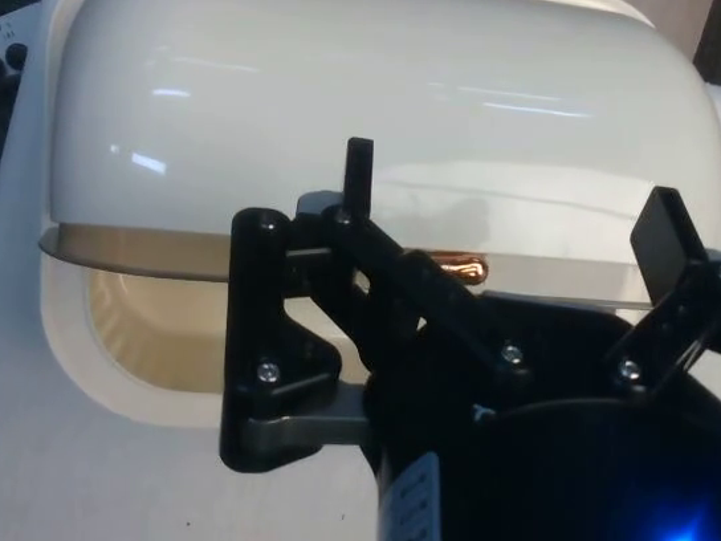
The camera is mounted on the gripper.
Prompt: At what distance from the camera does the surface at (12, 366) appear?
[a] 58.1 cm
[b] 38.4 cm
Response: a

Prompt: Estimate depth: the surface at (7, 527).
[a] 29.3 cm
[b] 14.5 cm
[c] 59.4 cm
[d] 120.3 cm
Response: c

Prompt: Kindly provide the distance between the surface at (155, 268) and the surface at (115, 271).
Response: 1.5 cm

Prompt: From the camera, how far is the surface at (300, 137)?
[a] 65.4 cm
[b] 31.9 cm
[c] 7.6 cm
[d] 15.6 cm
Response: b

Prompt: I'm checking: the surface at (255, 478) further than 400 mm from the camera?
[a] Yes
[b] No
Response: a

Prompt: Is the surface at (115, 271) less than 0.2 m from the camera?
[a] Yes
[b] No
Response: b

